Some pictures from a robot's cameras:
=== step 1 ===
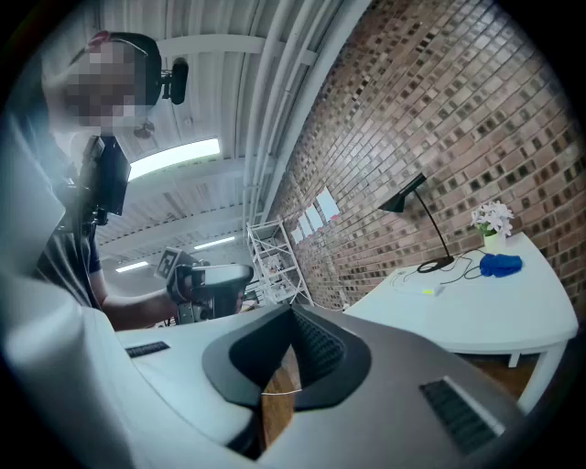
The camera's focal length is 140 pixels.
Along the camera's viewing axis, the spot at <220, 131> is 1.50 m out.
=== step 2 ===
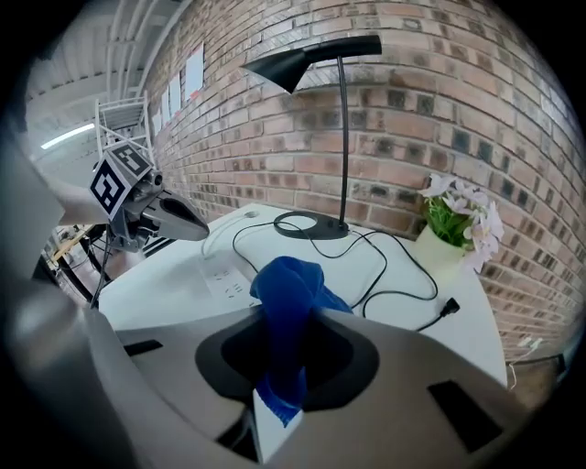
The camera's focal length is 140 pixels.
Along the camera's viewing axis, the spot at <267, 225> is 0.40 m out.
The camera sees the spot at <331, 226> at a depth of 0.35 m.
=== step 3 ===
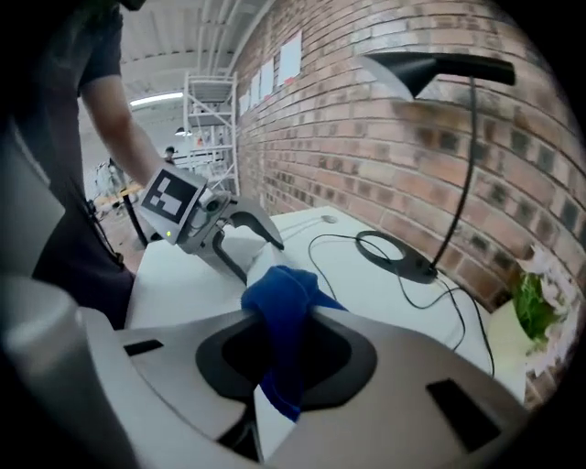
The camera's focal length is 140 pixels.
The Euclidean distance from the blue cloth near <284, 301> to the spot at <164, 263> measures 0.28 m.
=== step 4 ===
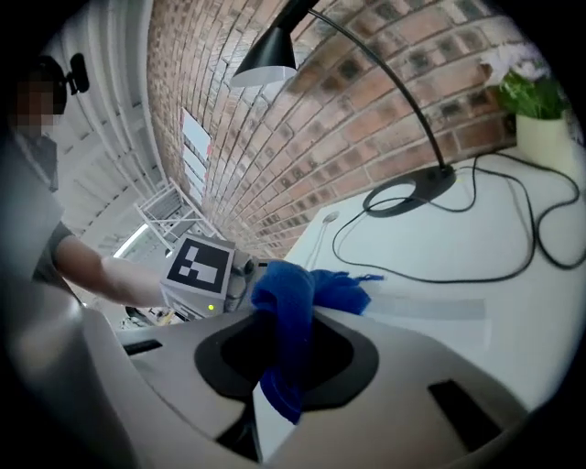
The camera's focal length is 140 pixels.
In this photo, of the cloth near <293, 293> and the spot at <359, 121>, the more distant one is the spot at <359, 121>.
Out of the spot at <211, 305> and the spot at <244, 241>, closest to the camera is the spot at <211, 305>.
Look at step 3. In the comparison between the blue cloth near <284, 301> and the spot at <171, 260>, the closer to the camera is the blue cloth near <284, 301>.
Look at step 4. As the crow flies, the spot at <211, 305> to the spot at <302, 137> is 0.45 m.
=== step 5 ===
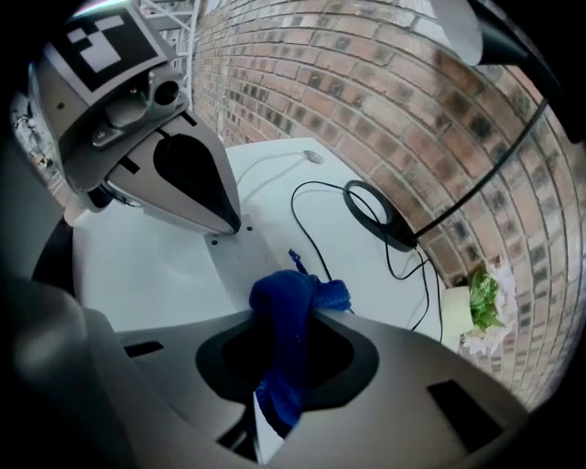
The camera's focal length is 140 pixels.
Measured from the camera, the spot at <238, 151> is 0.25 m away.
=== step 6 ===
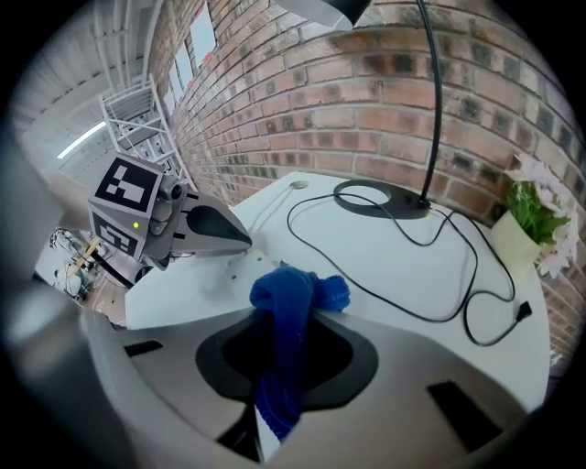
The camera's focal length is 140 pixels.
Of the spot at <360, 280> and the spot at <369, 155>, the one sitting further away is the spot at <369, 155>.
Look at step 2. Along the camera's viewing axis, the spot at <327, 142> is 0.33 m out.
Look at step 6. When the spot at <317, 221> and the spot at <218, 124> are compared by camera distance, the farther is the spot at <218, 124>.
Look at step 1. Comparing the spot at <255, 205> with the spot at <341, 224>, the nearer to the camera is the spot at <341, 224>.
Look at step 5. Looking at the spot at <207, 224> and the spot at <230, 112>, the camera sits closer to the spot at <207, 224>.
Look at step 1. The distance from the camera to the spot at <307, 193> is 1.60 m.
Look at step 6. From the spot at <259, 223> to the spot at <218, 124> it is 0.68 m.
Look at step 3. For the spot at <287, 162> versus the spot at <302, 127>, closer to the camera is the spot at <302, 127>.
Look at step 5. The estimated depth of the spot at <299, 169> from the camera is 0.27 m.
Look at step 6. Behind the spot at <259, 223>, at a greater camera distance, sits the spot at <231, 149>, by 0.35 m.
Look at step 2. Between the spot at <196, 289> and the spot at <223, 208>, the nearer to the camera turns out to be the spot at <196, 289>.
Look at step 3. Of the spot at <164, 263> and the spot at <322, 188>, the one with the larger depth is the spot at <322, 188>.
